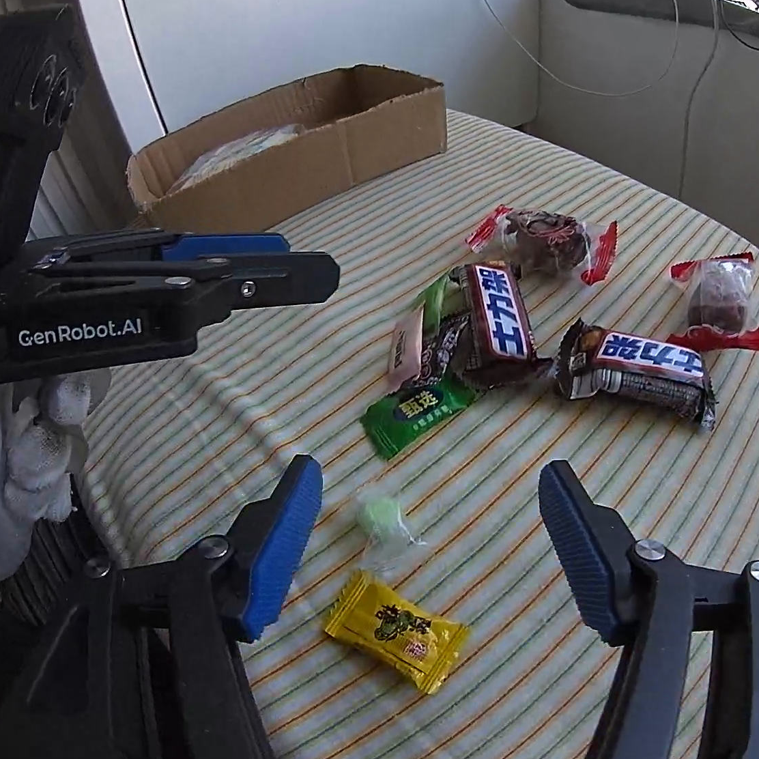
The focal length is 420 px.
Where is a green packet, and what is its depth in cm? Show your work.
Location: (398, 418)
Edge pixels: (370, 438), (457, 380)
Apparent size = √((457 - 370)² + (438 - 380)²) = 105 px
Actual size ≈ 4.5 cm
Depth = focal length · actual size / apparent size = 420 · 4.5 / 105 = 18.0 cm
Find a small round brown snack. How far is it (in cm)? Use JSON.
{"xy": [717, 301], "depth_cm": 16.9}
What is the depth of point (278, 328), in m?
0.218
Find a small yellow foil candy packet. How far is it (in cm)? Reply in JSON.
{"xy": [372, 618], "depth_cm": 12.3}
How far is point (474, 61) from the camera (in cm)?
51.7
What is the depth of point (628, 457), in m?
0.160
